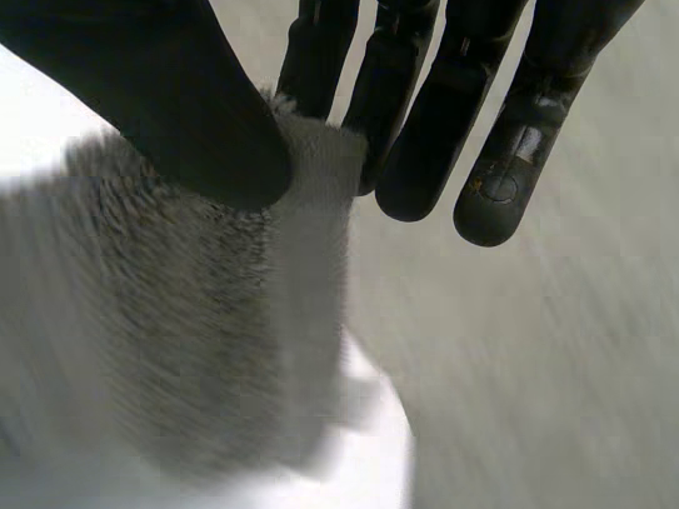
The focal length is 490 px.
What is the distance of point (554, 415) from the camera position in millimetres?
585

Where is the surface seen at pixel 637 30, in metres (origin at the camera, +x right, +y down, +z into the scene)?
(0.297, -0.223, 0.480)

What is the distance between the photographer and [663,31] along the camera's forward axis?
18.73 inches

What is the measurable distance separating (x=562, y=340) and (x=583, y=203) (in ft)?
0.517

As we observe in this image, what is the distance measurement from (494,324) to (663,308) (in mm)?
178

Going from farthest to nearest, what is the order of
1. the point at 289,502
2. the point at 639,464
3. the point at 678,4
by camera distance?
the point at 639,464 > the point at 678,4 > the point at 289,502

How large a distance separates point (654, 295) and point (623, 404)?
132 millimetres

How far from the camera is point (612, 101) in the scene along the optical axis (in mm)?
498

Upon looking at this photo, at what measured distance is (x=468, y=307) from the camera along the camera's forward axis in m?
0.575

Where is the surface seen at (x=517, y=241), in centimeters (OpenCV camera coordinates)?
(19.7, -1.4, 54.8)

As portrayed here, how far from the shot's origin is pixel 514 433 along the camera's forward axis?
1.963 ft

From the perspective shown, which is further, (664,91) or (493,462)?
(493,462)

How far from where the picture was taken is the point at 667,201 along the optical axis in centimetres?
51.1

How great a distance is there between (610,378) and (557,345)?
0.070m

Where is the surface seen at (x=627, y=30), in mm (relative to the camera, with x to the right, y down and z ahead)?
(287, -224, 480)

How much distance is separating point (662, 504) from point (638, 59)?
0.501m

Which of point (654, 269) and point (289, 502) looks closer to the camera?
point (289, 502)

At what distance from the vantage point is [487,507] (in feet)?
2.058

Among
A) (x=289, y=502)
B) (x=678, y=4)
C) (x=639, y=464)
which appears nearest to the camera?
(x=289, y=502)

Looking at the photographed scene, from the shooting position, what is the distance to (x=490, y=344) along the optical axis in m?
0.580

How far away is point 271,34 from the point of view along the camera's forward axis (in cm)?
54.2

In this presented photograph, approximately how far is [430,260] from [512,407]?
0.201 m

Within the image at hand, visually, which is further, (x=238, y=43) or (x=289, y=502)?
(x=238, y=43)
